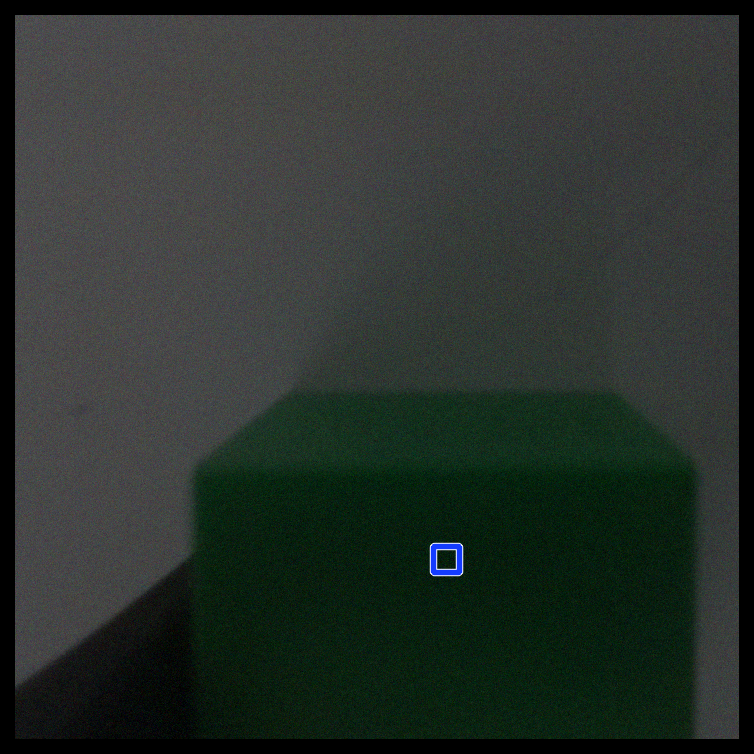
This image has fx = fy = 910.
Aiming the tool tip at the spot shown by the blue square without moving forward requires 0.010 m left and 0.018 m up.
